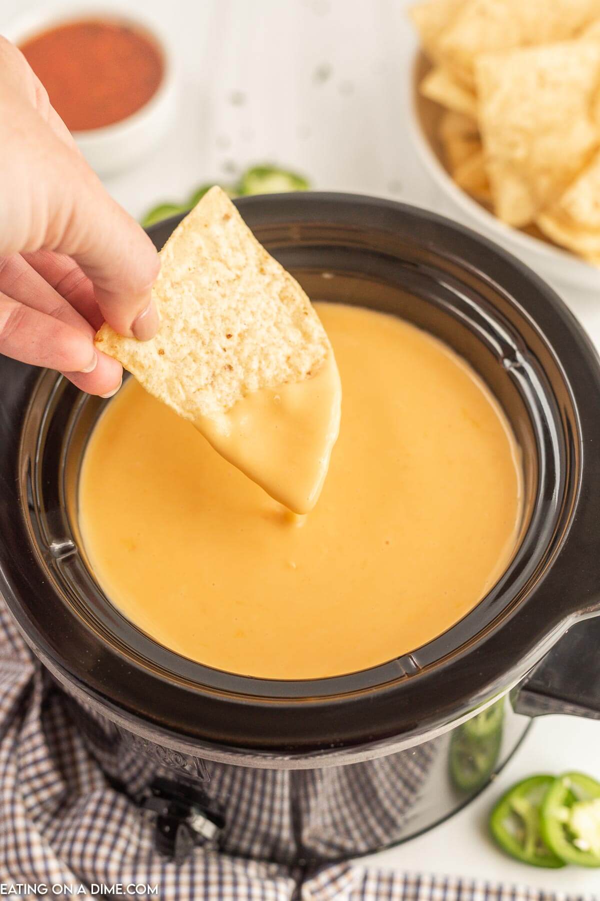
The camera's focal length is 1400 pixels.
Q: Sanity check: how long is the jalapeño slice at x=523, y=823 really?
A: 0.031 meters.
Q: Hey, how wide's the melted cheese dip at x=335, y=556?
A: 0.160 meters.
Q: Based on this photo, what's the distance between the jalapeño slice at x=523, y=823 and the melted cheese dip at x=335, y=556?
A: 0.139 meters.
